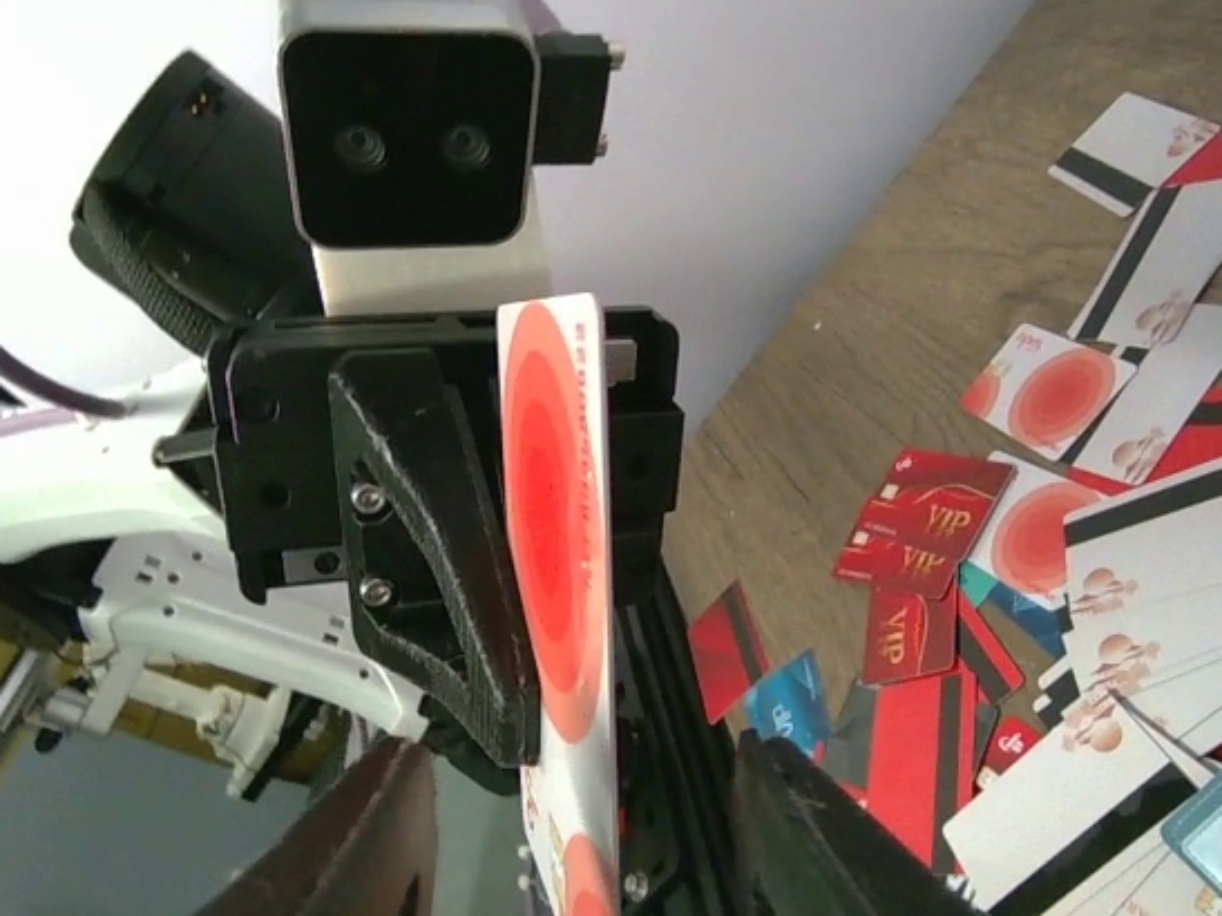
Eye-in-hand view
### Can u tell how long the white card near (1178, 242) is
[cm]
around 8.7 centimeters

